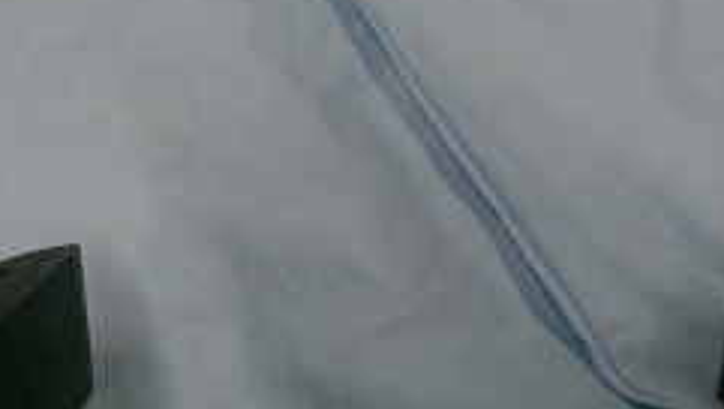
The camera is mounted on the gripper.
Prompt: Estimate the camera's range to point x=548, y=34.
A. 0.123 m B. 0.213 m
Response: A. 0.123 m

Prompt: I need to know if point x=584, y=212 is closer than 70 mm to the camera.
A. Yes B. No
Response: B. No

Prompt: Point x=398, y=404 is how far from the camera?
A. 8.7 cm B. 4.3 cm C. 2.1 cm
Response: A. 8.7 cm

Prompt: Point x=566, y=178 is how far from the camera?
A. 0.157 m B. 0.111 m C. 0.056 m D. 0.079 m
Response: B. 0.111 m

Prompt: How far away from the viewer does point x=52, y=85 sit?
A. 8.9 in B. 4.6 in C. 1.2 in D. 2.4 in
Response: B. 4.6 in

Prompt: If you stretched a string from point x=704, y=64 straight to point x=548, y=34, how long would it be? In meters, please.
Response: 0.029 m.

